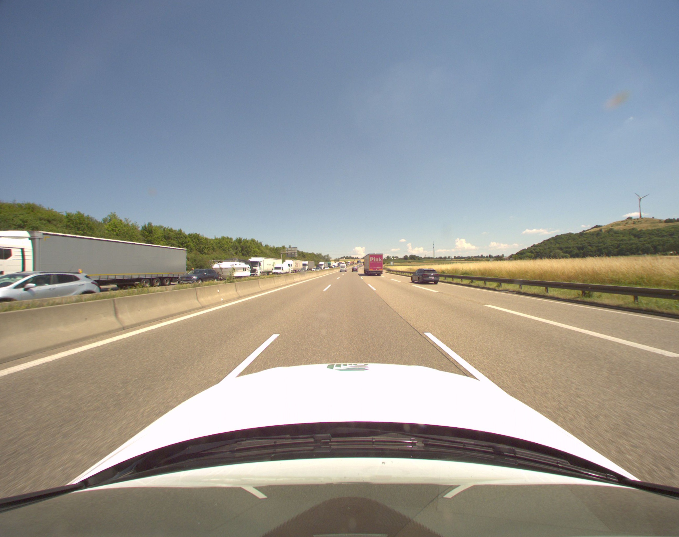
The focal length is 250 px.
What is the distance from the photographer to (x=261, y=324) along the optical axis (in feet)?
23.2

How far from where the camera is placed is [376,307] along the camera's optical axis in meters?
9.80

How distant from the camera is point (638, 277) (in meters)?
11.7

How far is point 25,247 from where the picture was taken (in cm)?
1469

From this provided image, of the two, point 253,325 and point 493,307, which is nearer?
point 253,325

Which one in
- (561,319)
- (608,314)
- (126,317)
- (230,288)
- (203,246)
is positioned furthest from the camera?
(203,246)

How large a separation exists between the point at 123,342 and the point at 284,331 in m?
3.32

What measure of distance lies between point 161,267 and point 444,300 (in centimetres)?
2659

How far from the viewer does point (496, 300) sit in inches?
465

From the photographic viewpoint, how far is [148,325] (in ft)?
23.1

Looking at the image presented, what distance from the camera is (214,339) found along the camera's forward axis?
5.56 metres

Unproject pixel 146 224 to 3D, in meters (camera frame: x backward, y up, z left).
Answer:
(-56.38, 9.27, 43.79)

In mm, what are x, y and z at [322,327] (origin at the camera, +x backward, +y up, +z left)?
(-6618, -1546, 567)

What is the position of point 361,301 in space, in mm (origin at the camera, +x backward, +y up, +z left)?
(-11683, -1553, -804)

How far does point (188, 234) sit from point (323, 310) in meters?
72.7

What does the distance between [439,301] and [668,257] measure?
11210 millimetres

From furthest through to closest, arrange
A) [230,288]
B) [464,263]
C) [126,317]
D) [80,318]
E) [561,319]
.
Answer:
[464,263] > [230,288] > [561,319] > [126,317] > [80,318]

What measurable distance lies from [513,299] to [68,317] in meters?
15.4

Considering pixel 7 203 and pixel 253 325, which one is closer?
pixel 253 325

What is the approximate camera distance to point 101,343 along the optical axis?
17.7 feet

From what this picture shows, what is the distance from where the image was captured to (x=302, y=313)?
8.59 metres

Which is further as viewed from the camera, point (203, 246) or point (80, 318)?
point (203, 246)

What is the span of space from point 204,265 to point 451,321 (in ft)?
219
